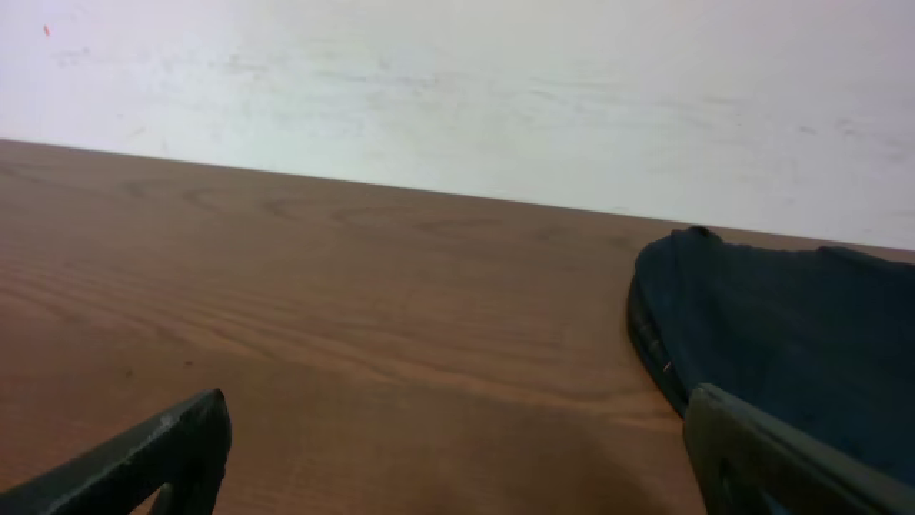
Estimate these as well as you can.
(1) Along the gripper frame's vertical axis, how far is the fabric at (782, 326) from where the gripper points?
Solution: Down 129 mm
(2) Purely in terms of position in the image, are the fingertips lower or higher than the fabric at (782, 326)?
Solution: Lower
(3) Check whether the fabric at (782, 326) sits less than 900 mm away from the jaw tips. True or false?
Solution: True
